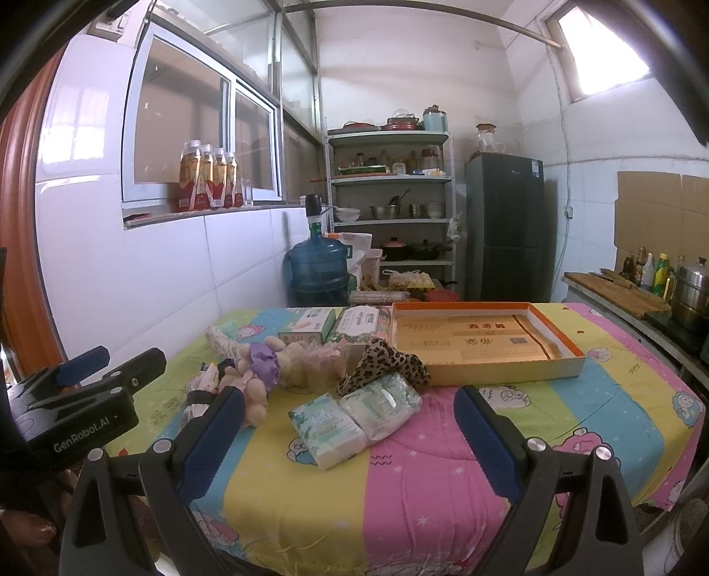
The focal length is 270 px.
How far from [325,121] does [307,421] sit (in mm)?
2626

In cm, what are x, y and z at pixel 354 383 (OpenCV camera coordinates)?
(0.3, 8.0, 29.0)

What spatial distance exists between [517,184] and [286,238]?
173.3 centimetres

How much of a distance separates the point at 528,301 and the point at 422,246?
105.5cm

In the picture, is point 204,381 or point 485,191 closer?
point 204,381

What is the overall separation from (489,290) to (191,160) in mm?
2109

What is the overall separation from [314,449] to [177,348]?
17.07 inches

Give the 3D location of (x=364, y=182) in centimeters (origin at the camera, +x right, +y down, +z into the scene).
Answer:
(10.6, -106.0, 209.5)

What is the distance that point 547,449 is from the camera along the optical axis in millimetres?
60

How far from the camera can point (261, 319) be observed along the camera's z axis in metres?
0.60

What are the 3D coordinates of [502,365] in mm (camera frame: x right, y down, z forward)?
(193, 72, 305)

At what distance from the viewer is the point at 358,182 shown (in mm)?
2080

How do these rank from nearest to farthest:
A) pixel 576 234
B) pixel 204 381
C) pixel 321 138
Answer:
1. pixel 204 381
2. pixel 576 234
3. pixel 321 138

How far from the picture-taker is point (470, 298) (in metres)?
2.21

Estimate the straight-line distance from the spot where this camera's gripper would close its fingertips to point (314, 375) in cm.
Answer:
20.7

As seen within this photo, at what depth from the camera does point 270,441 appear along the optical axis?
0.866ft

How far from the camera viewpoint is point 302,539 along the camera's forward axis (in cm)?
16.3

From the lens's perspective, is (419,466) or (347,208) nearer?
(419,466)

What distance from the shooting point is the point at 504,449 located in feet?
0.22

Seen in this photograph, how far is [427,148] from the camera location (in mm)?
2078

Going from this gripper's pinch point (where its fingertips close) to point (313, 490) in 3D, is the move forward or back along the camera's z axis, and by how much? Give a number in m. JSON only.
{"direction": "forward", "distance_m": 0.075}

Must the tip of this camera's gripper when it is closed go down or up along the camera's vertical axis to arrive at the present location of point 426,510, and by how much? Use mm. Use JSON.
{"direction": "down", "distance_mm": 130}

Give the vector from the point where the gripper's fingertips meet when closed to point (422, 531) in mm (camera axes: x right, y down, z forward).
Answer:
(55, 141, 28)

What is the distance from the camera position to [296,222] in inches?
52.24

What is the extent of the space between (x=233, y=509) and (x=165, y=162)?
29.65 inches

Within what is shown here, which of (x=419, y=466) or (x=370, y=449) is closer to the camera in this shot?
(x=419, y=466)

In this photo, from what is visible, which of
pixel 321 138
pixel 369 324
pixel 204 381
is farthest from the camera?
pixel 321 138
